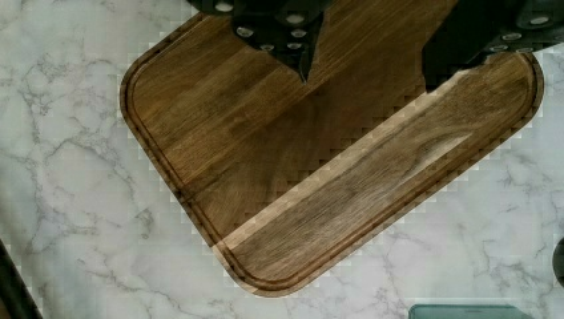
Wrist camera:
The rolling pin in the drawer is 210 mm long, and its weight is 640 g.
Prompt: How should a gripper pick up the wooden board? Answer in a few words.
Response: Grip it firmly by an edge.

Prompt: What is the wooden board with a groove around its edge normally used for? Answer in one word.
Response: Cutting

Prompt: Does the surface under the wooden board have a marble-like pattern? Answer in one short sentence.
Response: Yes, it has a marble-like pattern.

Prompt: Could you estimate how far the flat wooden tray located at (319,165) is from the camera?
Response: Roughly 17.4 inches.

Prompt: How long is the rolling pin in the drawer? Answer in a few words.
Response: 210 mm long

